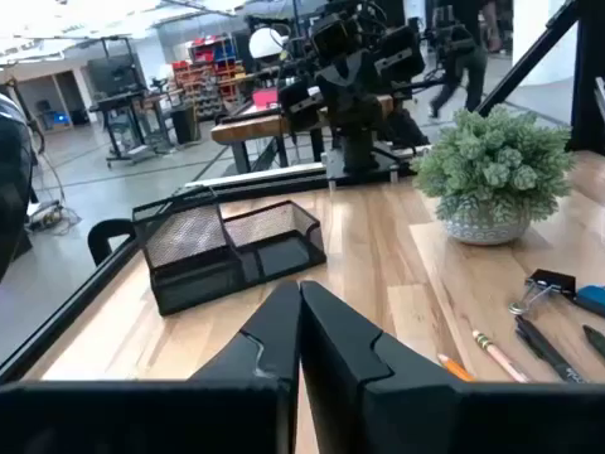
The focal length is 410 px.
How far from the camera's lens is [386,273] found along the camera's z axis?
17.98 inches

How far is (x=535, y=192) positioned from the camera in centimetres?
40.6

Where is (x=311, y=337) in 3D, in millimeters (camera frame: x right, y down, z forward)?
(2, 23, 86)

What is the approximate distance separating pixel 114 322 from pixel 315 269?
24.4 cm

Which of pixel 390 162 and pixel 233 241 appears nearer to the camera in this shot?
pixel 233 241

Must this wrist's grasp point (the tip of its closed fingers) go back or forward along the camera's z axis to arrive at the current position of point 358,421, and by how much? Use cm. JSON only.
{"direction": "back", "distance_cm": 4.8}

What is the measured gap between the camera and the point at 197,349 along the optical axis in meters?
0.386

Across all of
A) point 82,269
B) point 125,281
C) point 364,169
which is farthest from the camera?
point 82,269

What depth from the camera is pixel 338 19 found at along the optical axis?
53.8 cm

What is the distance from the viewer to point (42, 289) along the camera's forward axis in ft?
8.778

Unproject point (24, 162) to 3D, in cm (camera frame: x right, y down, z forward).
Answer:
(-12.9, -3.0, 17.8)

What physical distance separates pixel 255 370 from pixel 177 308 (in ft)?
1.372

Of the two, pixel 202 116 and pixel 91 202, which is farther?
pixel 202 116

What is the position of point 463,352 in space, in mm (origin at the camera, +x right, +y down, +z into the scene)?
(126, 99, 332)

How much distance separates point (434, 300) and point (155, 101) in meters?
4.791

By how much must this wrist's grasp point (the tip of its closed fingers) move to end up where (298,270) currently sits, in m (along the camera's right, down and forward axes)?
(-0.007, 0.032, 0.383)

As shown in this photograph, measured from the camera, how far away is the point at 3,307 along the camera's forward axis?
8.280ft

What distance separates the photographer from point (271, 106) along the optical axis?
6.552 ft

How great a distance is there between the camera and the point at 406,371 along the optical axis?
0.062 metres

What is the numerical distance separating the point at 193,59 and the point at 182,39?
232 mm

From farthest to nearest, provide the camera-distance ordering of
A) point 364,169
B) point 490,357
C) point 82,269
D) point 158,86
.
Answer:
point 158,86 > point 82,269 > point 364,169 > point 490,357

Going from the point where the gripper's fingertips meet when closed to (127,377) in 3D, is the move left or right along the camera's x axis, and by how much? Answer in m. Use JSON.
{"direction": "left", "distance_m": 0.162}

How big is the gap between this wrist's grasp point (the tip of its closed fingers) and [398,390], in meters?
0.056

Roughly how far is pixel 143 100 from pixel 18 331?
3135 mm

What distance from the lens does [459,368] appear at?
31.2 cm

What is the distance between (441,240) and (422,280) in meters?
0.093

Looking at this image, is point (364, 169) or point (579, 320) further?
point (364, 169)
